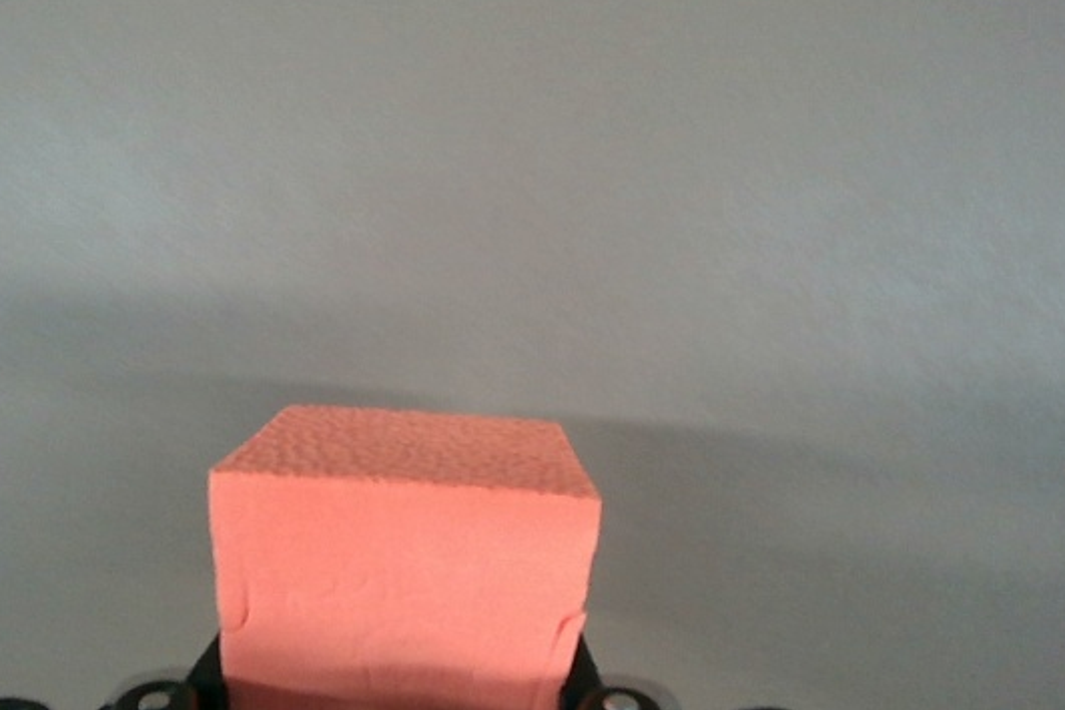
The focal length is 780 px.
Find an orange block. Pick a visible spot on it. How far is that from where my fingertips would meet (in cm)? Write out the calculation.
Where the fingertips would meet: at (406, 661), depth: about 16.4 cm
Orange block: at (402, 554), depth: about 11.3 cm
Forward = object depth - fingertip depth = 11.3 - 16.4 = -5.1 cm
Right of the fingertips: about 0.3 cm
Down from the fingertips: about -3.5 cm
Straight-line distance = sqrt(forward^2 + right^2 + down^2) = sqrt((-5.1)^2 + 0.3^2 + (-3.5)^2) = 6.2 cm
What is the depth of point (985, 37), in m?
0.237
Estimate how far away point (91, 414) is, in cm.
28.5
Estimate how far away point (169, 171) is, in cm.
27.4
